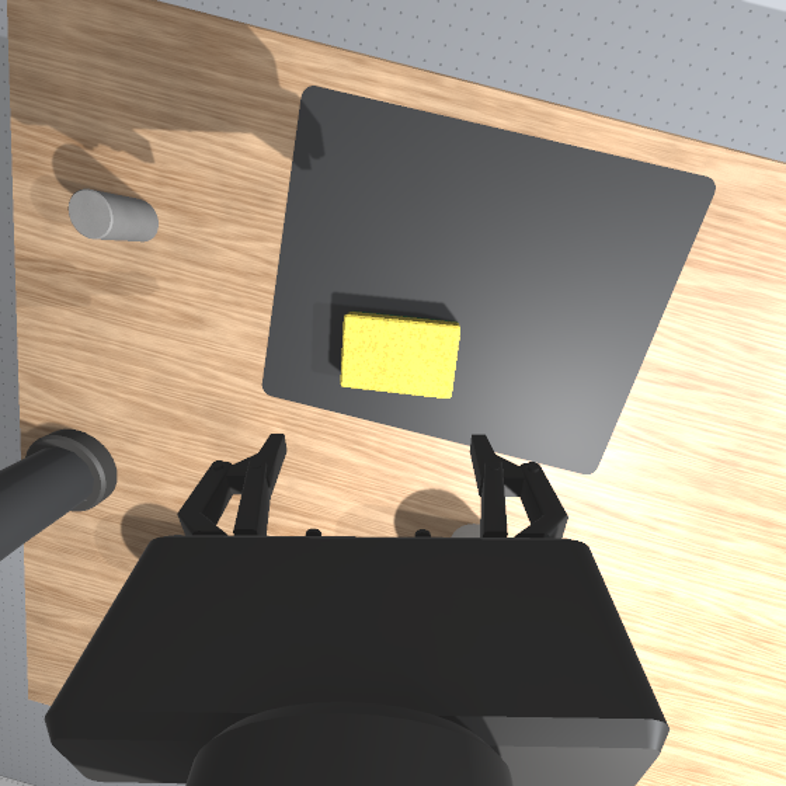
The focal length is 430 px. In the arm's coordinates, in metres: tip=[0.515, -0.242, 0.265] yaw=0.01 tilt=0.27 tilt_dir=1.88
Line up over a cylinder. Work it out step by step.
Cylinder: at (112, 216)
Going straight down, the gripper lands at: (406, 354)
Offset right in the picture ≈ -0.224 m
Offset up in the picture ≈ 0.109 m
Picture right, in the arm's axes = (cos(yaw), sin(yaw)) = (cos(0.01), sin(0.01)) = (1.000, 0.010)
Picture up, in the arm's axes = (-sin(yaw), cos(yaw)) = (-0.010, 1.000)
Move = offset right × picture right + offset up × picture up = -0.224 × (1.000, 0.010) + 0.109 × (-0.010, 1.000) = (-0.225, 0.107) m
New position = tip + move = (0.515, -0.242) + (-0.225, 0.107) = (0.290, -0.135) m
Length of the move = √((-0.225)² + 0.107²) = 0.249 m
Lined up before the move (within 0.02 m)? 0.249 ≥ 0.02, so no
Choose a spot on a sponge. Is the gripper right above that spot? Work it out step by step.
Sponge: at (399, 354)
Going straight down, the gripper lands at: (406, 354)
Offset right in the picture ≈ -0.006 m
Offset up in the picture ≈ 0.000 m
Picture right, in the arm's axes = (cos(yaw), sin(yaw)) = (cos(0.01), sin(0.01)) = (1.000, 0.010)
Picture up, in the arm's axes = (-sin(yaw), cos(yaw)) = (-0.010, 1.000)
Move = offset right × picture right + offset up × picture up = -0.006 × (1.000, 0.010) + 0.000 × (-0.010, 1.000) = (-0.006, 0.000) m
New position = tip + move = (0.515, -0.242) + (-0.006, 0.000) = (0.509, -0.242) m
Length of the move = √((-0.006)² + 0.000²) = 0.006 m
Lined up (within 0.02 m)? 0.006 < 0.02, so yes
